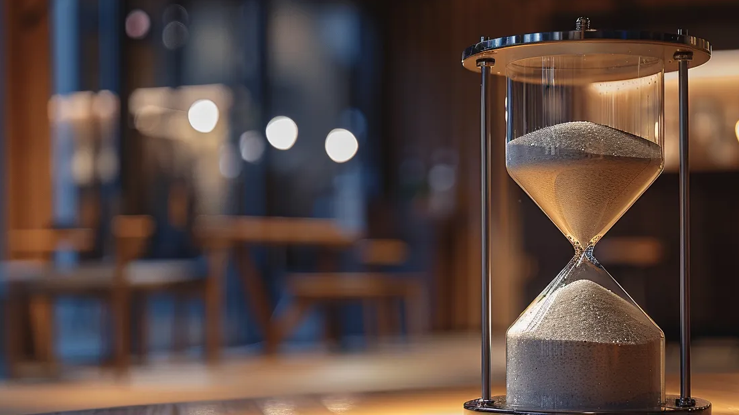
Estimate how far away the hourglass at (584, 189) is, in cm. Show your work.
Edges: (586, 17), (586, 414)
Actual span ~ 32.3 cm
Span in the image = 414 - 17 = 397 px
Focal length ~ 1120 px
Distance = focal length * actual span / span in the image = 1120 * 32.3 / 397 = 91.1 cm
